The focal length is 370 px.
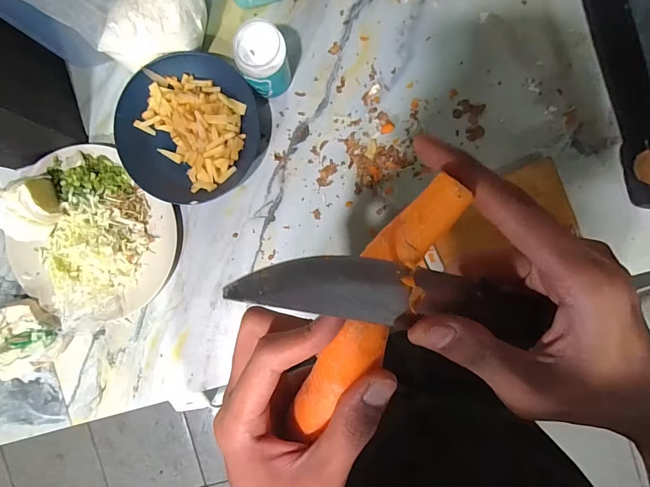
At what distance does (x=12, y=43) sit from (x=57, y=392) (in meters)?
0.485

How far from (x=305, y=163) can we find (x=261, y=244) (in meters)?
0.134

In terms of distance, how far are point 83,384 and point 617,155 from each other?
84.4cm

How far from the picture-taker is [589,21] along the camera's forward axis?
520 millimetres

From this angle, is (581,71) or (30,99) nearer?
(30,99)

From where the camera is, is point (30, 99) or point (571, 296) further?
point (30, 99)

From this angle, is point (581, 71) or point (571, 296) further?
point (581, 71)

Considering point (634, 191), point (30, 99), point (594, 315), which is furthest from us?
point (634, 191)

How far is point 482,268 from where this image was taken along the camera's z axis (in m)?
0.184

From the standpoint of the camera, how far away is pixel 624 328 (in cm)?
15.0

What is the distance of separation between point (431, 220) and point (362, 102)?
1.399 feet

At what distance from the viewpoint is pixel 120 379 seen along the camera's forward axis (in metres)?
0.535

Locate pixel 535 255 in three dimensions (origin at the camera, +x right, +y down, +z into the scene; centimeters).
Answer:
(8.2, 0.5, 15.1)

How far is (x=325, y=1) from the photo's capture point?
21.06 inches

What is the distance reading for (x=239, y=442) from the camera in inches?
6.52

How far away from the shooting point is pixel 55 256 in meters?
0.498

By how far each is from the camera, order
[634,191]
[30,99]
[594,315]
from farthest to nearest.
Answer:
[634,191] > [30,99] > [594,315]

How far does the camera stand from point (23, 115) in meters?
0.433

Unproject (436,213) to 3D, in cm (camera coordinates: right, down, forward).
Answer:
(4.4, -1.2, 15.2)

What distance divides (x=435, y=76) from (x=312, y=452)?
0.519 metres

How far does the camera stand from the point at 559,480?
30.3 centimetres

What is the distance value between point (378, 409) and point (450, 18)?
0.553 m

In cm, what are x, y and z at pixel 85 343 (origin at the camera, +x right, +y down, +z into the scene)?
(-36.9, 15.5, 53.8)
